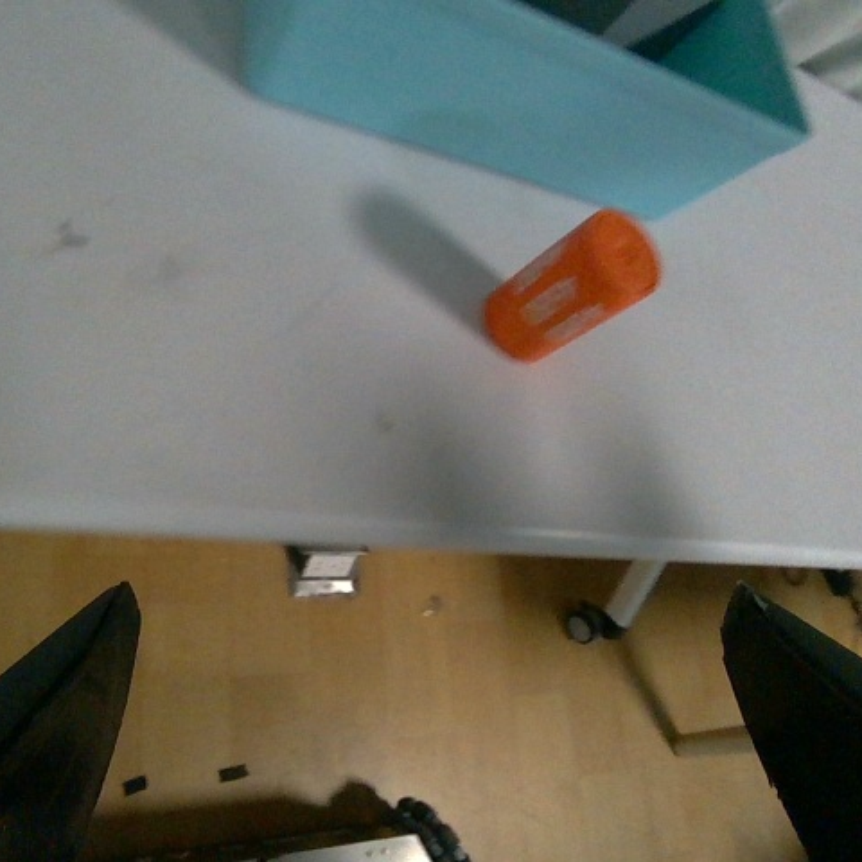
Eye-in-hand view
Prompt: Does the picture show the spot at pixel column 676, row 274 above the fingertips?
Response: yes

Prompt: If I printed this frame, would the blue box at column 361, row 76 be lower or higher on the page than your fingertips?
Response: higher

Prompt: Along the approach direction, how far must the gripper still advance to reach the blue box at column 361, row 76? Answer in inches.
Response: 12.3

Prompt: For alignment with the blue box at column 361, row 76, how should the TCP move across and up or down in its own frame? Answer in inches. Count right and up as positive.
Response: -0.1, +2.0

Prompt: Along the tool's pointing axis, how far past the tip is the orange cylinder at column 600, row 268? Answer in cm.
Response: 23.3

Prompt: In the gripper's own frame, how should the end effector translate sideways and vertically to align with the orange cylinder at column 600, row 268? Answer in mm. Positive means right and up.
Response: +101, -22

